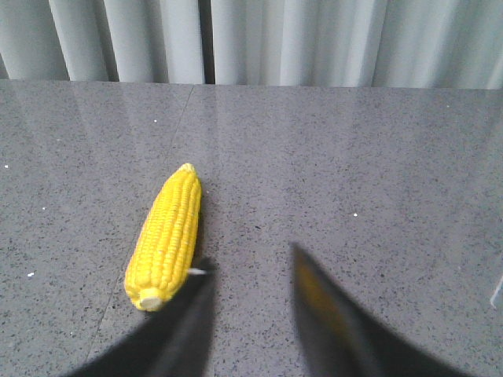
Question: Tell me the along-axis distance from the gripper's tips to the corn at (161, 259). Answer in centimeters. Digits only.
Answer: 16

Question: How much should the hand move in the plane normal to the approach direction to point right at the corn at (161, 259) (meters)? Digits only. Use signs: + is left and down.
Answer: 0.07, 0.09

